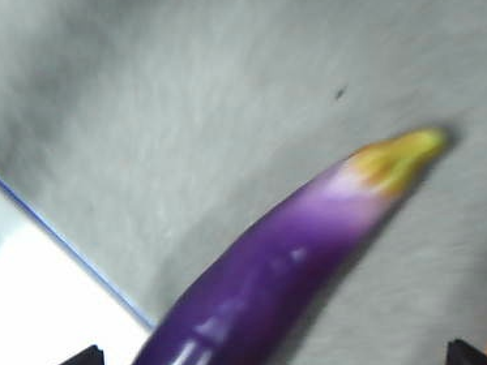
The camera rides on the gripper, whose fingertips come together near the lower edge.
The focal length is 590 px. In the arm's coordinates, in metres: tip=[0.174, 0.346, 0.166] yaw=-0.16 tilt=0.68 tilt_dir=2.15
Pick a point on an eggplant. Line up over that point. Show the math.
Eggplant: pixel (265, 287)
Where the gripper would land: (432, 326)
Offset right in the image ≈ -0.058 m
Offset up in the image ≈ 0.016 m
Image right, in the arm's axes = (cos(yaw), sin(yaw)) = (cos(-0.16), sin(-0.16)) = (0.987, -0.159)
Image up, in the arm's axes = (-sin(yaw), cos(yaw)) = (0.159, 0.987)
Move = offset right · image right + offset up · image up = -0.058 · (0.987, -0.159) + 0.016 · (0.159, 0.987) = (-0.055, 0.025) m
New position = tip + move = (0.174, 0.346) + (-0.055, 0.025) = (0.119, 0.371) m
Length of the move = √((-0.055)² + 0.025²) = 0.060 m
Lined up to begin with (within 0.02 m)? 0.060 ≥ 0.02, so no
